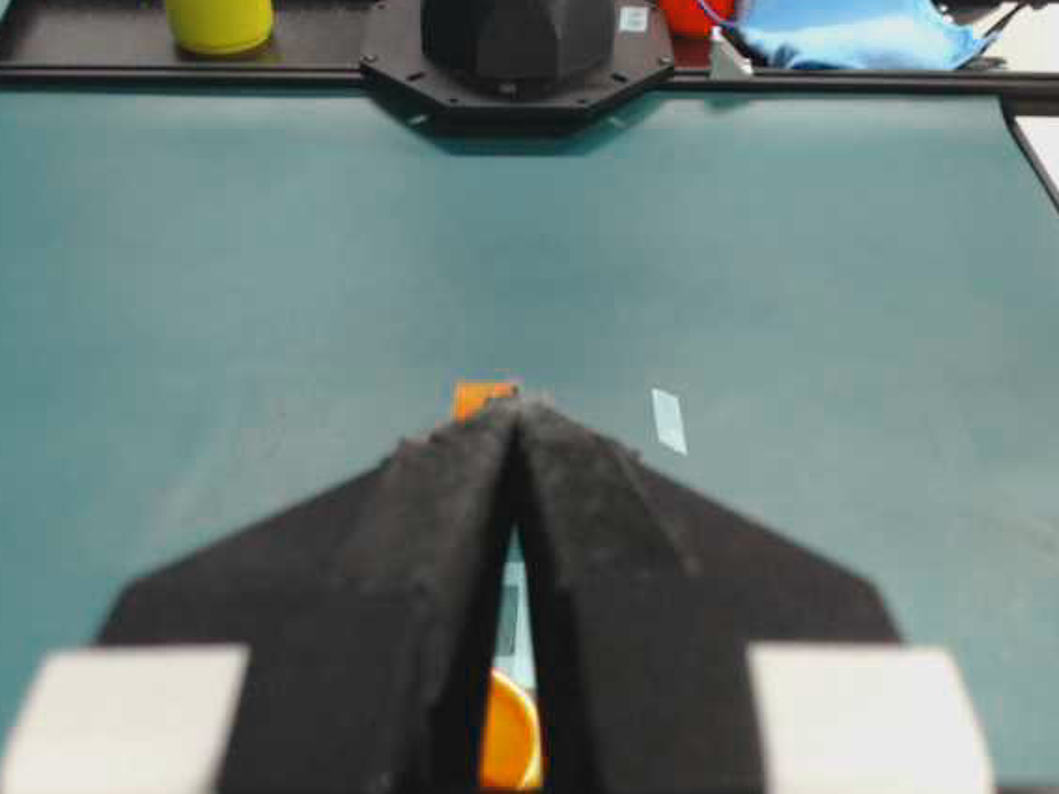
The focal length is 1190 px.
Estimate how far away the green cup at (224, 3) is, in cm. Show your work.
Real size ~ 7.6 cm
Edges: (163, 3), (271, 3)
Size in pixels = 271 - 163 = 108 px
Distance from the camera = focal length * real size / size in pixels = 1190 * 7.6 / 108 = 83.7 cm
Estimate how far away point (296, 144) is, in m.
0.755
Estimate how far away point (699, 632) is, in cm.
6.5
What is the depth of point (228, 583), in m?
0.072
